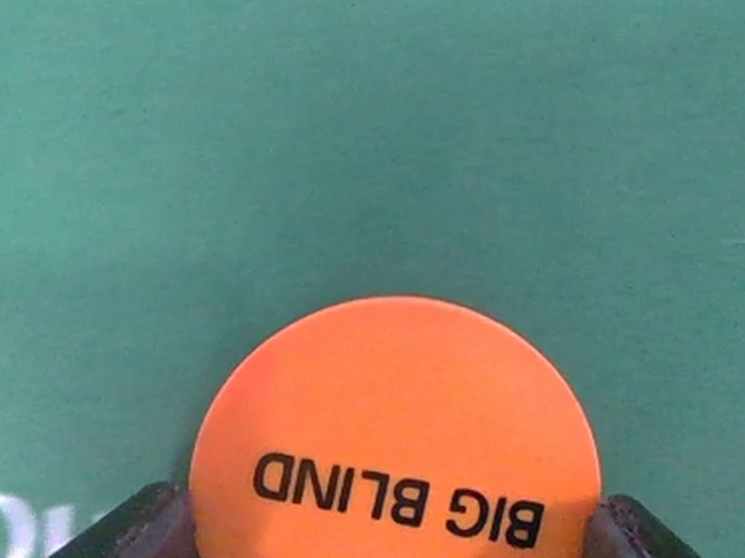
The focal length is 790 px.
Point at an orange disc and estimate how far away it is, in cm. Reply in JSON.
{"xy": [398, 470], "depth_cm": 8.8}
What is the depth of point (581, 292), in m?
0.10
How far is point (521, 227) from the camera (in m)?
0.09
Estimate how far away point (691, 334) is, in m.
0.10
